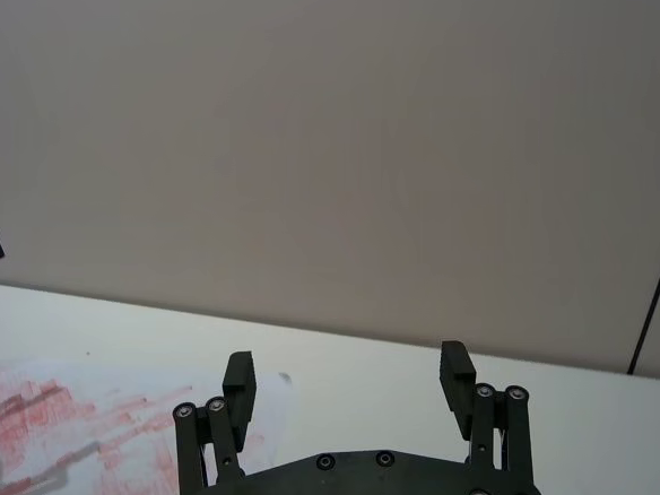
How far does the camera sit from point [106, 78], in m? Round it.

0.39 m

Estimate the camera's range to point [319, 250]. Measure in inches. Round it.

17 in

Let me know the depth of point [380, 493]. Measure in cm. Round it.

10 cm

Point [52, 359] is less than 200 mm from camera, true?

No

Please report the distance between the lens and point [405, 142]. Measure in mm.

350 mm

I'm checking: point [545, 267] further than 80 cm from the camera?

No

